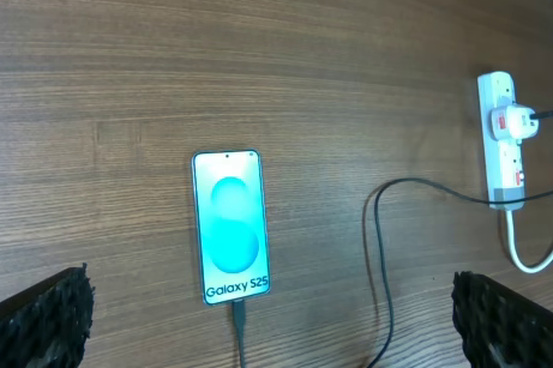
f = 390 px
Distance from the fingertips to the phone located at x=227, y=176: 29.5 centimetres.
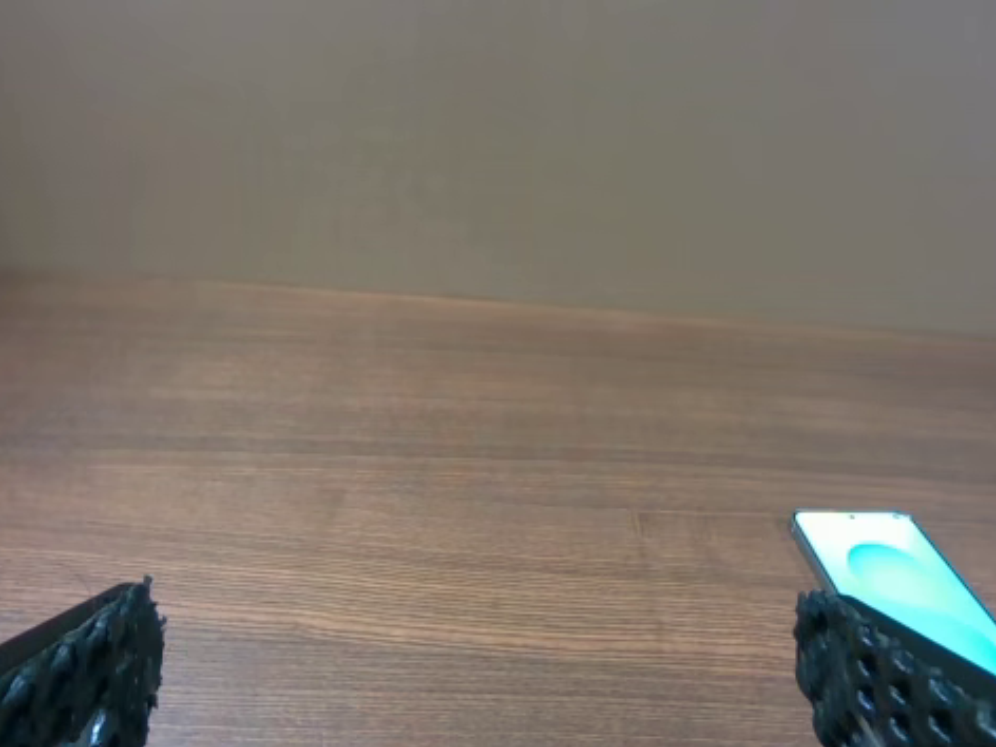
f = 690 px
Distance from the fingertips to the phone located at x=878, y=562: 32.7 centimetres.
